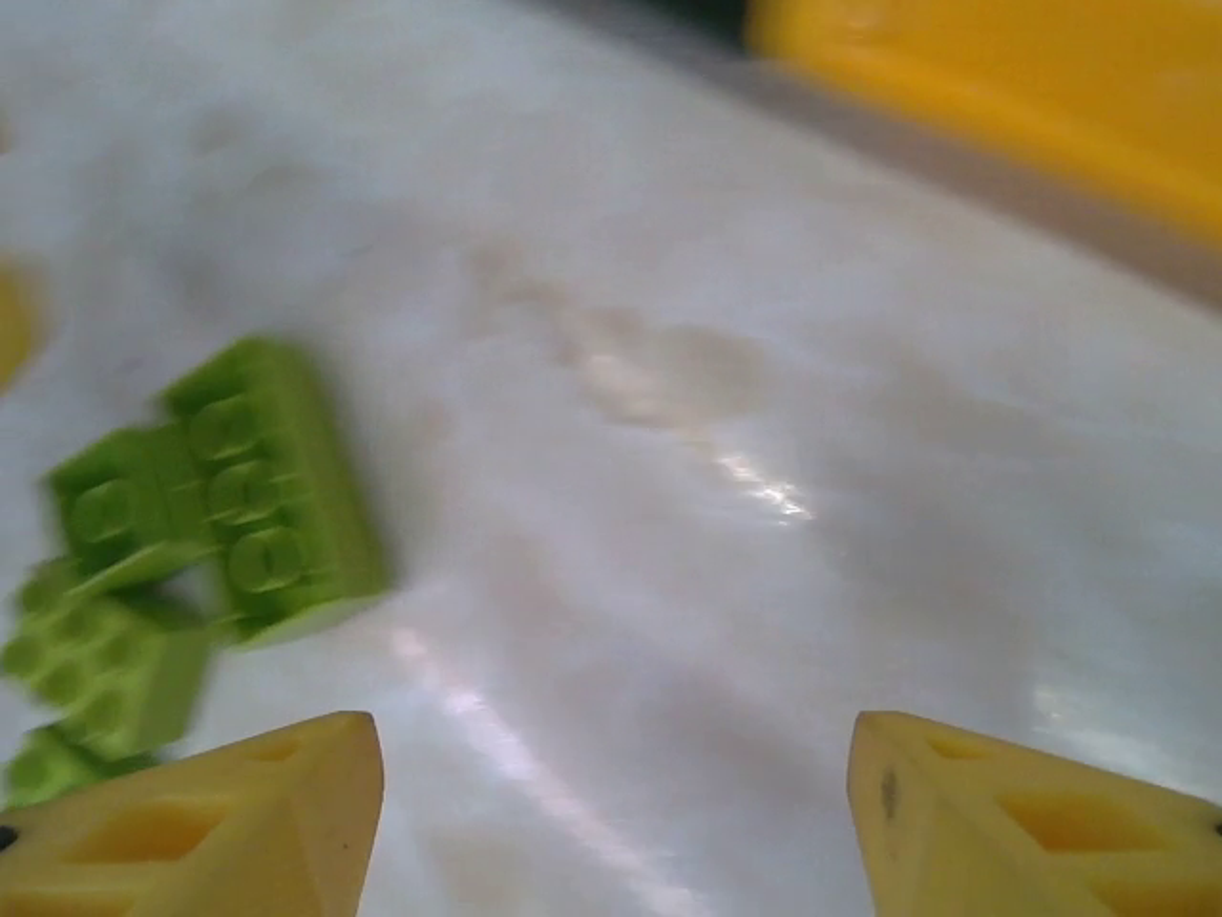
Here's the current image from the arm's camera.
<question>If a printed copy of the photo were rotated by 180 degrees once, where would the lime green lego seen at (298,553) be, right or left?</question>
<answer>right</answer>
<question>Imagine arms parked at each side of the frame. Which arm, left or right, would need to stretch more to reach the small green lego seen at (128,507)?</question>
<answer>right</answer>
